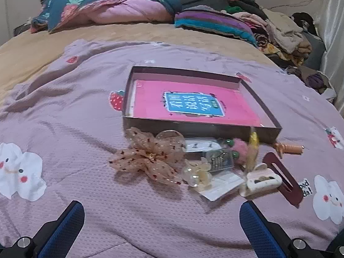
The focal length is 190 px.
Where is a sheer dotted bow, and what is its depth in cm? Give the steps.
Pixel: (151, 158)
Opposite edges: (115, 153), (185, 159)
Apparent span = √((185 − 115)² + (159 − 153)²) = 70 px
True span ≈ 9.6 cm
Depth = focal length × true span / apparent span = 190 × 9.6 / 70 = 26.1 cm
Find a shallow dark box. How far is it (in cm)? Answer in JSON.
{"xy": [198, 129], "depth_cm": 30.4}
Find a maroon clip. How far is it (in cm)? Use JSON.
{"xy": [285, 178], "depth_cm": 26.0}
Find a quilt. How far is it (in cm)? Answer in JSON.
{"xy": [87, 127], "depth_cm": 31.6}
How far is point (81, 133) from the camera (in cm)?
30.3
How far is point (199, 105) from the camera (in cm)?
39.6
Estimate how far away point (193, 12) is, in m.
1.053
